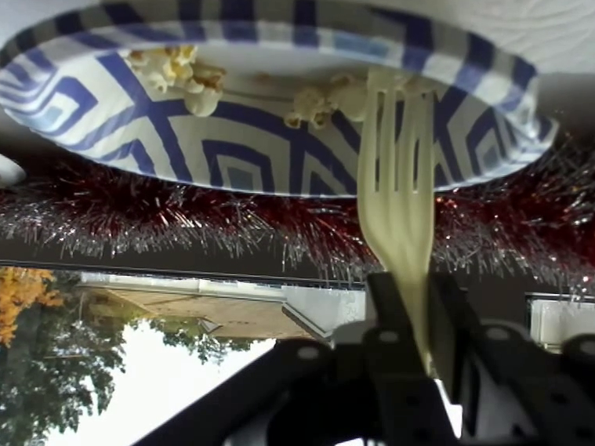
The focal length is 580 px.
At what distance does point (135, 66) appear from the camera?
0.169 metres

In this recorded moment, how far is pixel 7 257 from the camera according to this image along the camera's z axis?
64.8 cm

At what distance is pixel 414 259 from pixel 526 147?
4.3 cm

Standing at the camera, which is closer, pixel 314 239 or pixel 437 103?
pixel 437 103

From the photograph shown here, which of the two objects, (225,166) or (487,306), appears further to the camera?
(487,306)

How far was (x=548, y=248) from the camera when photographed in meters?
0.260

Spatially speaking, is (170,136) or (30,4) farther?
(170,136)

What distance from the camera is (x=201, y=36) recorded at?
10.4 centimetres

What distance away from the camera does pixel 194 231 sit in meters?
0.351

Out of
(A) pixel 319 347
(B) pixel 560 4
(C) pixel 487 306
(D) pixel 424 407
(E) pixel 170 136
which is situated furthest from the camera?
(C) pixel 487 306

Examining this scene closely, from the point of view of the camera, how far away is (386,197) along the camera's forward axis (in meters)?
0.176

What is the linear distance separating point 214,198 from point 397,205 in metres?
0.166

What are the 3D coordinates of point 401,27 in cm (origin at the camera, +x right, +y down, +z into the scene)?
(1.8, -3.4, 10.1)

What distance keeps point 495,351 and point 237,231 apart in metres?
0.239

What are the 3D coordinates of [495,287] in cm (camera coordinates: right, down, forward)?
(15.7, 5.1, 45.3)

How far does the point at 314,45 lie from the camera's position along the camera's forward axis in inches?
4.07

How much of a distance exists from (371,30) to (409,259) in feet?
0.271

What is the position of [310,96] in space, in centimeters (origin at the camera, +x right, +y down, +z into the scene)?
(0.5, -4.5, 20.7)

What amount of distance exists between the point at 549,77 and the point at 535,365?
118mm

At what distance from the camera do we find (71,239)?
388mm

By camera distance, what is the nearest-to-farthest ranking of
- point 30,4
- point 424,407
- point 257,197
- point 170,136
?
1. point 424,407
2. point 30,4
3. point 170,136
4. point 257,197

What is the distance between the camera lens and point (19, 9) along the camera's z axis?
0.177 m
